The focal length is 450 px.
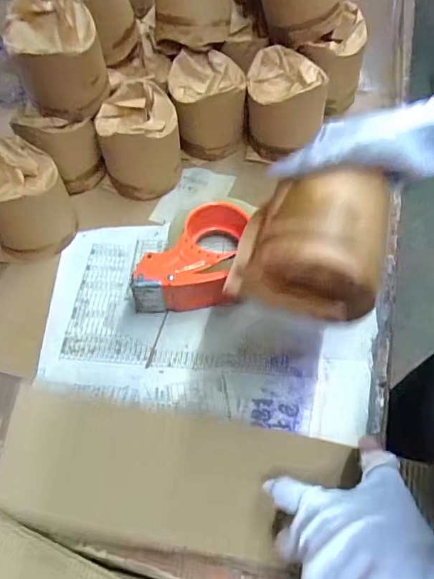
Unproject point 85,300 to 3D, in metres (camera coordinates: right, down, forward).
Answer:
(-0.159, 0.014, 0.543)

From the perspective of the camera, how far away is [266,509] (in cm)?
40.6

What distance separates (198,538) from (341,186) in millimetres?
323

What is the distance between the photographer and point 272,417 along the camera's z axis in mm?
463

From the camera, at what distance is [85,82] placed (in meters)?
0.540

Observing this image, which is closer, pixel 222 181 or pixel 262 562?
pixel 262 562

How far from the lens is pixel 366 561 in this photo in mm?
293

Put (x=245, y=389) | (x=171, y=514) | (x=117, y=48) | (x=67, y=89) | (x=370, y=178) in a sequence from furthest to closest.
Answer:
(x=117, y=48) → (x=67, y=89) → (x=245, y=389) → (x=171, y=514) → (x=370, y=178)

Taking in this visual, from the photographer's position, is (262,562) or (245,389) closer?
(262,562)

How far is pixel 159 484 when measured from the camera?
1.322ft

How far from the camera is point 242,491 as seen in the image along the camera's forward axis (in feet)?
1.336

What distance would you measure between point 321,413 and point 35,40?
520 mm

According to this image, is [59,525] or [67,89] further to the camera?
[67,89]

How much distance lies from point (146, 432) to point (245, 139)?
1.437 ft

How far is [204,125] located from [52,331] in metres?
0.338

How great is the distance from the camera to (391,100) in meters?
0.734

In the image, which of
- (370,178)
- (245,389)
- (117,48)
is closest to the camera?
(370,178)

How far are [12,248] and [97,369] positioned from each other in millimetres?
206

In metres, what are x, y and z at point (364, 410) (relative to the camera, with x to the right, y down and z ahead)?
(0.149, 0.122, 0.463)

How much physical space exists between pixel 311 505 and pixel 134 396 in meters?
0.214

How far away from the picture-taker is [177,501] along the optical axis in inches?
15.86

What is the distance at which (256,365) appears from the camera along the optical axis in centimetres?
49.0

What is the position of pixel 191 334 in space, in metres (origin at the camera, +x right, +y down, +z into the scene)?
(-0.029, 0.050, 0.511)
